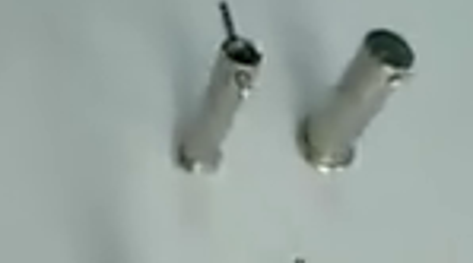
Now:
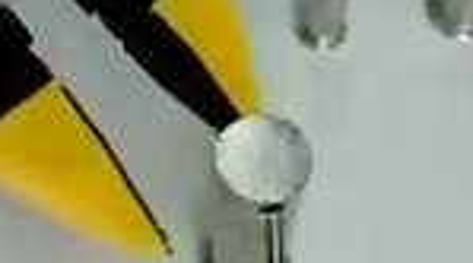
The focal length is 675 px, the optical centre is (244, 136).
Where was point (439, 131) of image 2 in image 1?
[297, 256]
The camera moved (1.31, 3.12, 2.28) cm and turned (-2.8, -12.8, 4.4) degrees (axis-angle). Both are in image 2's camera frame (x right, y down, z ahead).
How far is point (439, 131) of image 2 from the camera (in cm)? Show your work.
Same point in image 1: (297, 256)
Lens distortion: too large to triangulate
Depth by eye: about 22.0 cm
